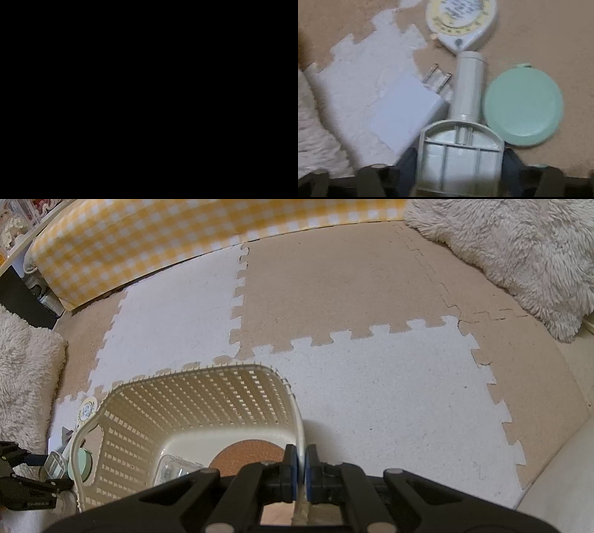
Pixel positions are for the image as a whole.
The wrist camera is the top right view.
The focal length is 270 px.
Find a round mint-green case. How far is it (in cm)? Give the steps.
Pixel: (524, 104)
Edges: (494, 78), (553, 134)
Size in pixels = √((553 - 494)² + (134 - 78)²) = 81 px
Actual size ≈ 5.1 cm
Depth = focal length × actual size / size in pixels = 270 × 5.1 / 81 = 17.0 cm
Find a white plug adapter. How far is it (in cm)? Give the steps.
Pixel: (410, 113)
Edges: (379, 139), (448, 73)
Size in pixels = √((448 - 379)² + (139 - 73)²) = 95 px
Actual size ≈ 6.4 cm
Depth = focal length × actual size / size in pixels = 270 × 6.4 / 95 = 18.2 cm
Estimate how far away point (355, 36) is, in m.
0.23
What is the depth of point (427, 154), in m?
0.15
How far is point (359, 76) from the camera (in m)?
0.21
